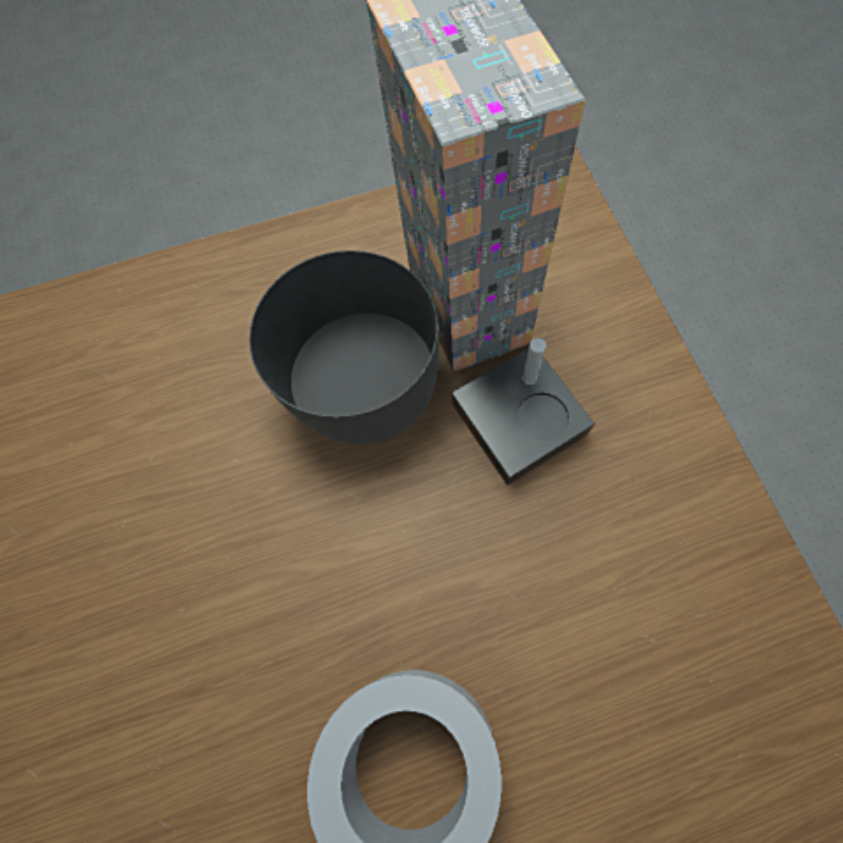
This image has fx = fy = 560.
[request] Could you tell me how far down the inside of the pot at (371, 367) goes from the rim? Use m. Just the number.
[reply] 0.079
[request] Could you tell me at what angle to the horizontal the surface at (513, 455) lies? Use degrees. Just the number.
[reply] 0
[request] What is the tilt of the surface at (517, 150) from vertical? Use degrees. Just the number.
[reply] 0
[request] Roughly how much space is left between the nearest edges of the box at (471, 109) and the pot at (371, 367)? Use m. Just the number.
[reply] 0.005
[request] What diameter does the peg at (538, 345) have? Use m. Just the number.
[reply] 0.011
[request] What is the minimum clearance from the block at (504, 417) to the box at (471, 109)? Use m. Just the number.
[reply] 0.013
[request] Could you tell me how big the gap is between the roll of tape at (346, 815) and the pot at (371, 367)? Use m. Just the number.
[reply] 0.167
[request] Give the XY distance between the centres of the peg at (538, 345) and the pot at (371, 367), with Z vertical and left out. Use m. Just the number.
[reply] 0.139
